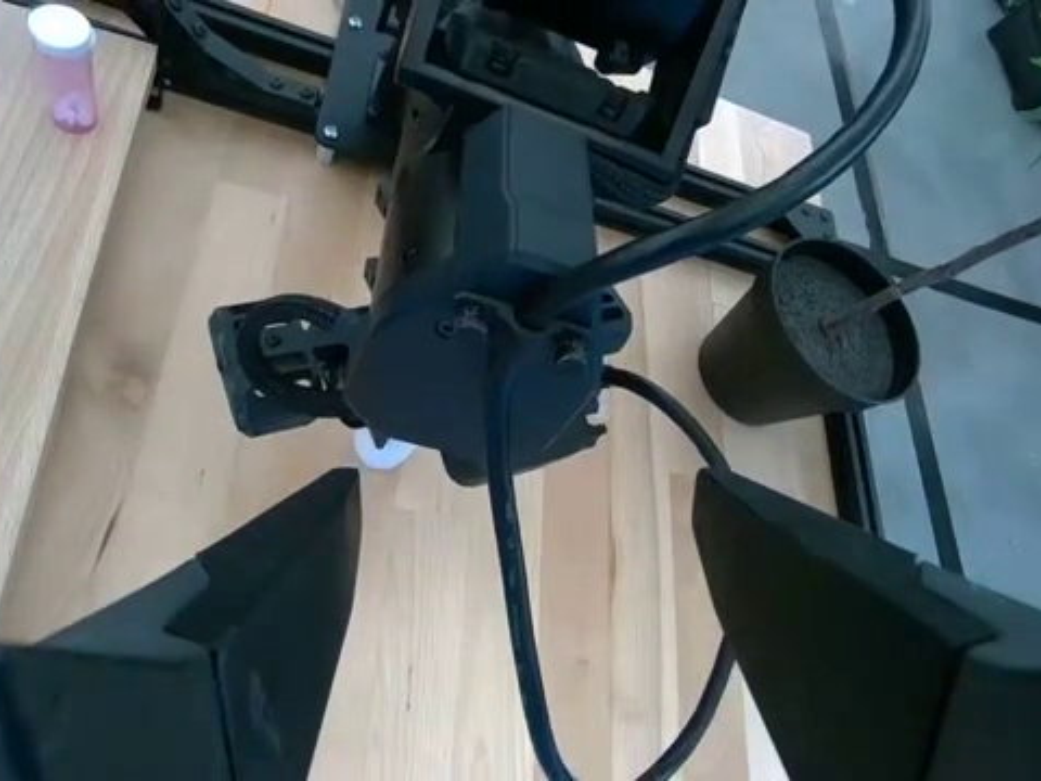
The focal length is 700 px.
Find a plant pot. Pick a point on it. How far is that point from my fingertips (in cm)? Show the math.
Where the fingertips would meet: pixel (528, 507), depth ≈ 10.9 cm
Plant pot: pixel (788, 372), depth ≈ 44.7 cm
Forward = object depth − fingertip depth = 44.7 − 10.9 = 33.8 cm
Right of the fingertips ≈ 20.1 cm
Down from the fingertips ≈ -3.0 cm
Total distance = √(forward² + right² + down²) = √(33.8² + 20.1² + (-3.0)²) = 39.4 cm
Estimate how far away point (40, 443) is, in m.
0.314
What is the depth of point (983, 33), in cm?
313.0
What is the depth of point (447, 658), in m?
0.385
